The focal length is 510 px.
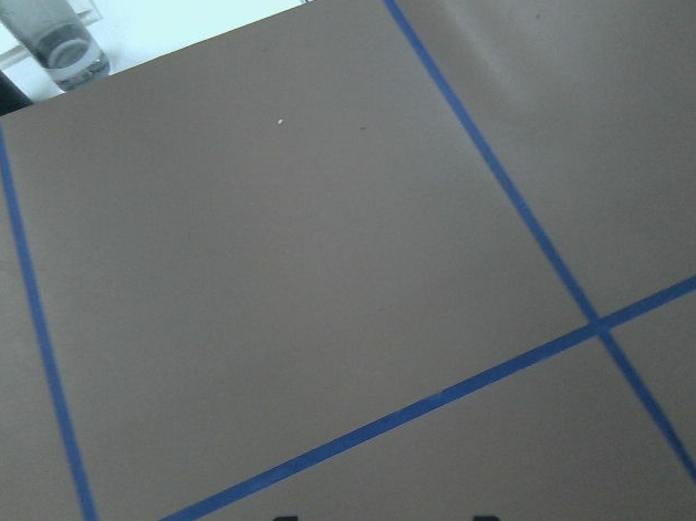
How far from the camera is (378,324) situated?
1.309 ft

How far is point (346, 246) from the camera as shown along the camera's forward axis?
0.424m

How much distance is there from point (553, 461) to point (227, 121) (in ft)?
1.271

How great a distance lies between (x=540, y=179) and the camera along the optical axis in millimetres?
434

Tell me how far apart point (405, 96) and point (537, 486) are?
0.337 metres

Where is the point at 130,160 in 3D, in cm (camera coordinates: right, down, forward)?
(-19.6, -9.0, 46.5)

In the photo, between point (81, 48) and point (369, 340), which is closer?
point (369, 340)

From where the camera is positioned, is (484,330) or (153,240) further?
(153,240)

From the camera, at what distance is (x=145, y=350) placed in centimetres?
40.4

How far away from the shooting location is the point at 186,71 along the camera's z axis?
1.626 feet

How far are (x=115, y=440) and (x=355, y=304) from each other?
0.206 metres

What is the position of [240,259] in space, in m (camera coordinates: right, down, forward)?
(-0.089, -0.001, 0.425)

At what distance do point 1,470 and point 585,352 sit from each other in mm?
443

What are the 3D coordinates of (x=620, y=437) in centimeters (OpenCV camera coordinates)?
(19.2, 12.5, 36.0)

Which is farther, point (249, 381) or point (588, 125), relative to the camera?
point (588, 125)

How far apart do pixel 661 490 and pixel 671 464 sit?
20 mm

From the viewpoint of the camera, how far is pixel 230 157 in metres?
0.459

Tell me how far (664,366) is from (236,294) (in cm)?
32.8

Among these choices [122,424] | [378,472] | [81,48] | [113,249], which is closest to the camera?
[378,472]

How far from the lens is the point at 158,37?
1.970 ft

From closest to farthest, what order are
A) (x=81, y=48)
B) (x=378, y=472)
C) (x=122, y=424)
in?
(x=378, y=472)
(x=122, y=424)
(x=81, y=48)

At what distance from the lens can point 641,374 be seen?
1.228 ft

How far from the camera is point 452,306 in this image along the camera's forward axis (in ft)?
1.314
